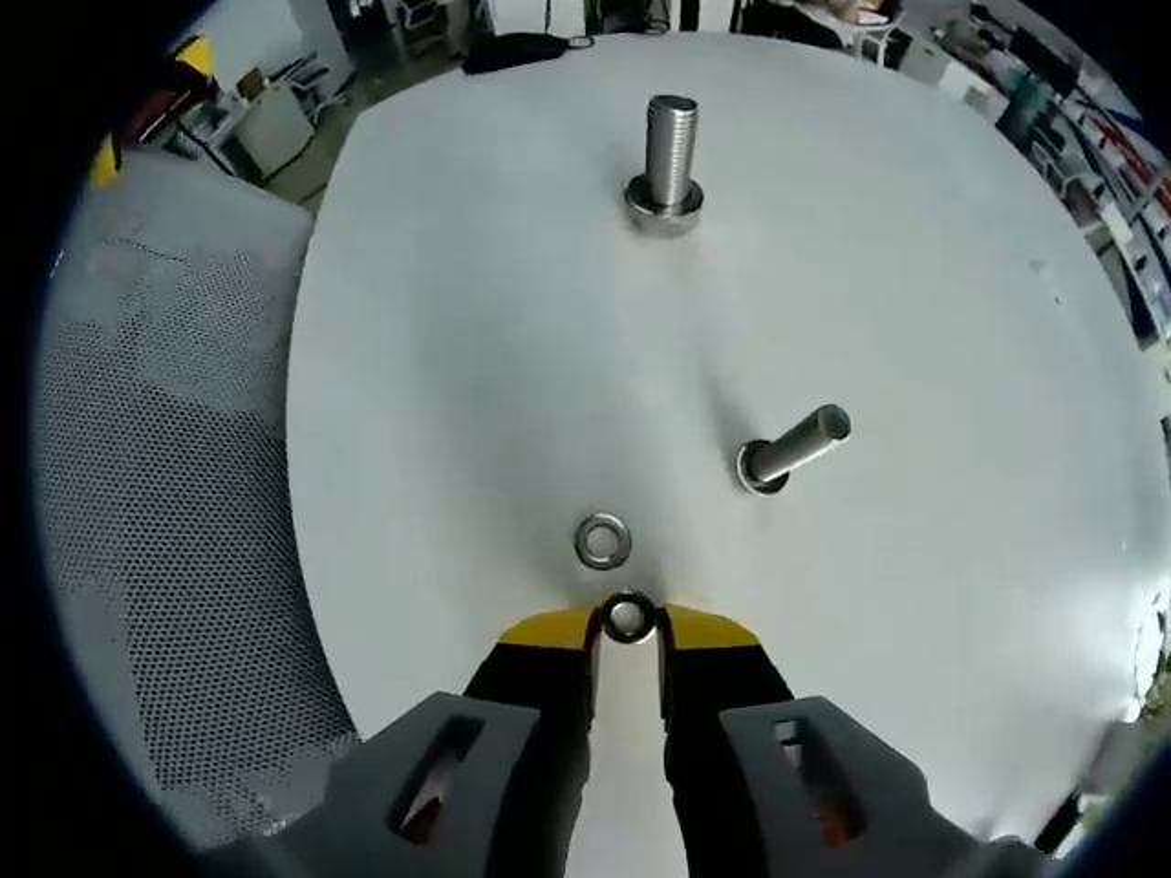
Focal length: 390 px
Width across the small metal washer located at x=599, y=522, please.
It's about 0.019 metres across.
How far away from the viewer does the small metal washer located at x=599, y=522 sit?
Around 0.127 metres.
